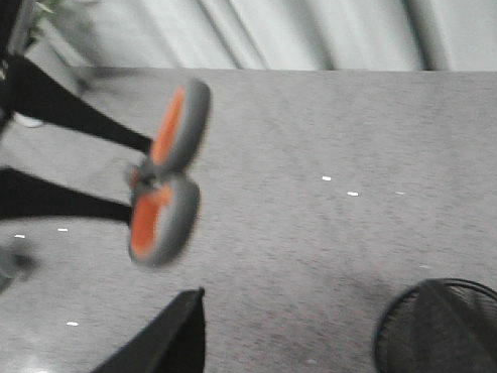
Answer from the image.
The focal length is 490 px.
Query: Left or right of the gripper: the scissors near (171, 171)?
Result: For the scissors near (171, 171), it's left.
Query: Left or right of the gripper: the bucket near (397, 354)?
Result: For the bucket near (397, 354), it's right.
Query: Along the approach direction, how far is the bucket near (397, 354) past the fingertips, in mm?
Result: Estimated 153 mm.
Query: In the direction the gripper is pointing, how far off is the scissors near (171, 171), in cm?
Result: 11.0 cm more.
